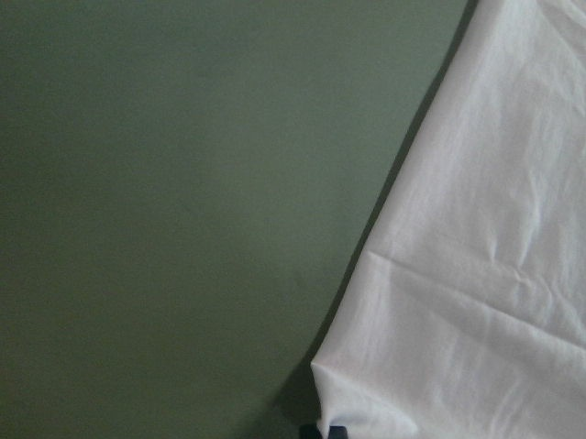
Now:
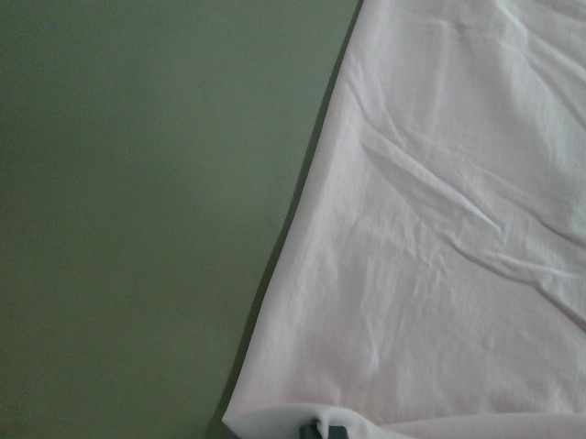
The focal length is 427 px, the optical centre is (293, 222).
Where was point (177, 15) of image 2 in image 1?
[203, 36]
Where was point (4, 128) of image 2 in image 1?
out of view
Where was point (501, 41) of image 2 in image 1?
out of view
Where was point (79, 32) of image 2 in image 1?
[83, 53]
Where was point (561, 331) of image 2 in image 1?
out of view
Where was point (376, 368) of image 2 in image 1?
out of view
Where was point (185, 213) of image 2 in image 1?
[199, 282]
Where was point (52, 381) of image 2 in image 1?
out of view
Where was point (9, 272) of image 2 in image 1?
out of view
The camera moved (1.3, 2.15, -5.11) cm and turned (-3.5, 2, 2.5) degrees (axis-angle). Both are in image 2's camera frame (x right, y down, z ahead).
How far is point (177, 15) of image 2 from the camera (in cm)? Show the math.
Match in image 1: (203, 36)
Lens distortion: small
Corrected for the turn = (203, 36) rotated by (3.5, -2, -2.5) degrees = (175, 7)
Parallax in y = 7 - 15 = -8 px, too small to triangulate
Estimated depth ~ 24.6 cm
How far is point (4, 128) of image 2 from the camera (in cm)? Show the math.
Match in image 1: out of view, so can't triangulate
Estimated depth ~ 23.0 cm
